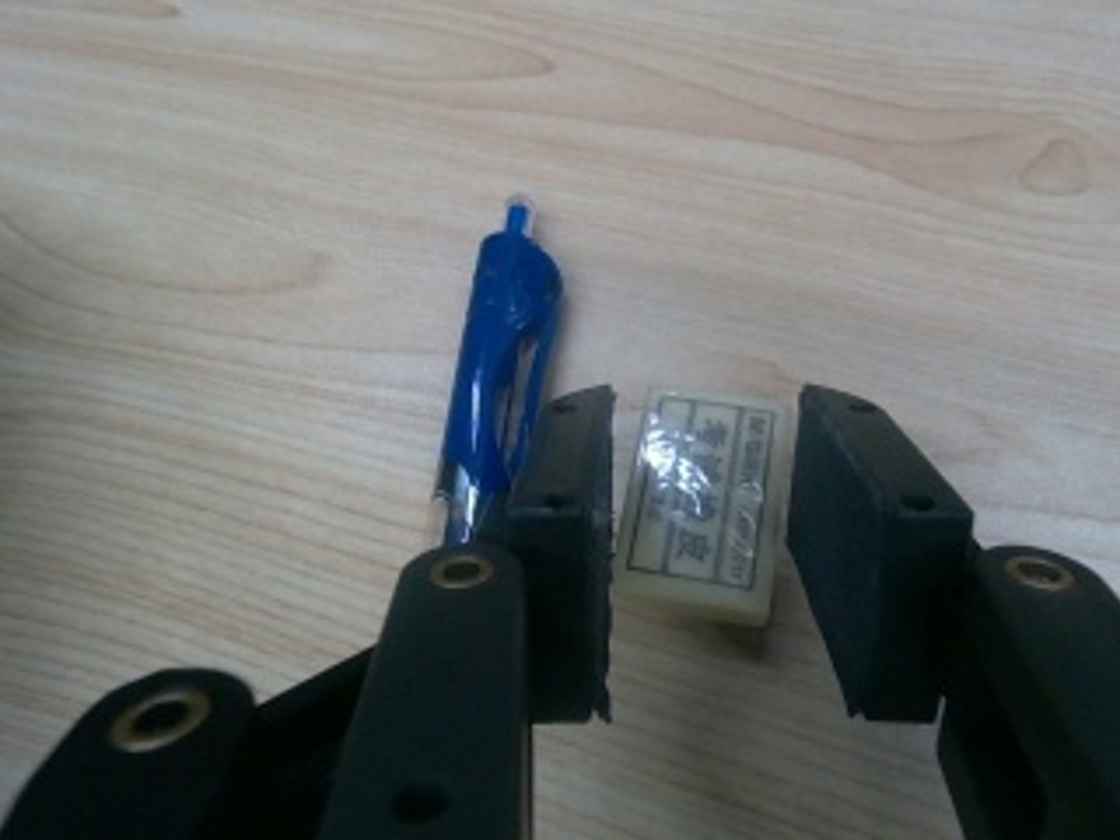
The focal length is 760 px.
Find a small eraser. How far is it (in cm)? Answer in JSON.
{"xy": [698, 551], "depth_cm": 10.6}
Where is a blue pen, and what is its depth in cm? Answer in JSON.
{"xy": [519, 285], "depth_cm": 13.1}
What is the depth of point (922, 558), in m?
0.07
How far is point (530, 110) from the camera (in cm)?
16.1
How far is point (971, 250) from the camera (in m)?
0.14
